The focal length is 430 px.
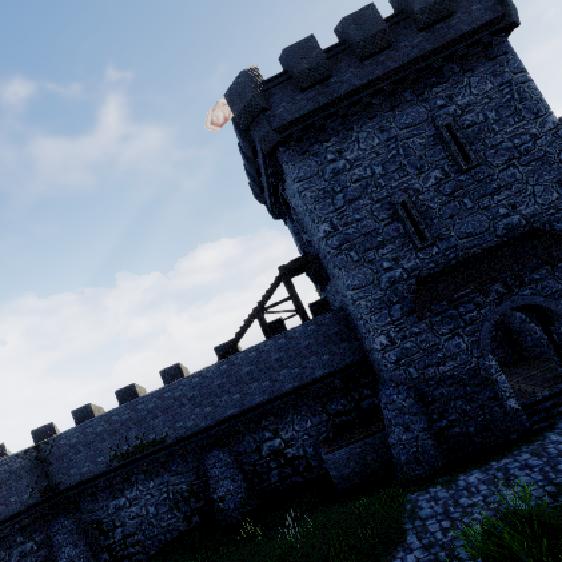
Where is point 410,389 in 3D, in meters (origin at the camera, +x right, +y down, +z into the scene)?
(4.72, 4.09, 16.57)

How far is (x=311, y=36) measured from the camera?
17.8m

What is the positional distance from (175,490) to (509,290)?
55.0ft

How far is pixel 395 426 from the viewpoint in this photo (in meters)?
16.2

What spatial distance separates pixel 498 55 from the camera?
60.9 feet

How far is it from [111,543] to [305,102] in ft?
72.3

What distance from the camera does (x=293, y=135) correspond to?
59.2ft

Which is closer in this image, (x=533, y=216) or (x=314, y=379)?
(x=533, y=216)

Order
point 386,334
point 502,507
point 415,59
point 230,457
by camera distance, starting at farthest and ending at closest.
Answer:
point 230,457, point 415,59, point 386,334, point 502,507

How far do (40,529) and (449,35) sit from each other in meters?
28.0

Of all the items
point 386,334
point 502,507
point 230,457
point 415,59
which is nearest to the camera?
point 502,507

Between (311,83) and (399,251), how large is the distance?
755 centimetres

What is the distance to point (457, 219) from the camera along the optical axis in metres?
17.6

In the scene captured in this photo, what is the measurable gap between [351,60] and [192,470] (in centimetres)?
1931

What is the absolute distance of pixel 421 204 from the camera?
17727mm

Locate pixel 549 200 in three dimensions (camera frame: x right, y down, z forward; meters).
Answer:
(9.83, -2.92, 17.62)

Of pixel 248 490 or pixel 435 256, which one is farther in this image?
pixel 248 490

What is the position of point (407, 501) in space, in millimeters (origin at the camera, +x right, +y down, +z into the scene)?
(3830, 6846, 13503)

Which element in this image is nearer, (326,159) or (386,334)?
(386,334)

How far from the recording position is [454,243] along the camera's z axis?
1745cm

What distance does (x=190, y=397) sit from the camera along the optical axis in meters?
19.8

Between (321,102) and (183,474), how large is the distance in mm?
17733

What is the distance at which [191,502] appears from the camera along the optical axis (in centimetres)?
1951
